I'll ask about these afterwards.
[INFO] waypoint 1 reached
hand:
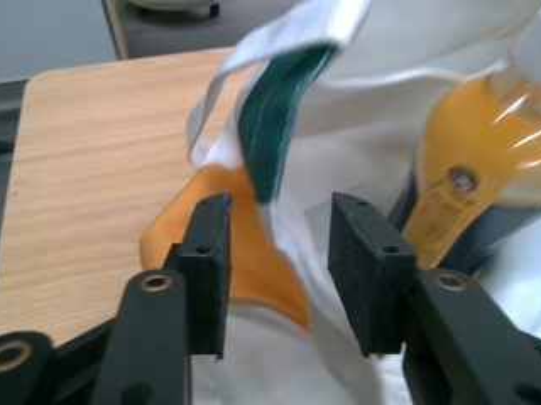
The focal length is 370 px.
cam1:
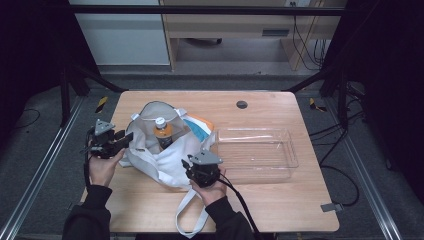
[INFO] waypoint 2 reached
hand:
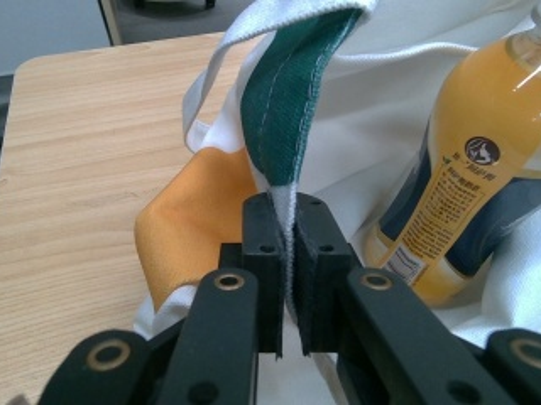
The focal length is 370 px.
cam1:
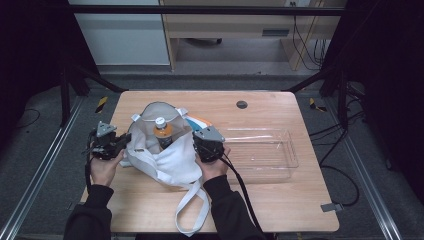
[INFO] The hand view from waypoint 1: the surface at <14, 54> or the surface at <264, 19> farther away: the surface at <264, 19>
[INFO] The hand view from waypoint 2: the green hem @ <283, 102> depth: 0.09 m
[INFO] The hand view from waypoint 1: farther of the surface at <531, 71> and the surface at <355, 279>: the surface at <531, 71>
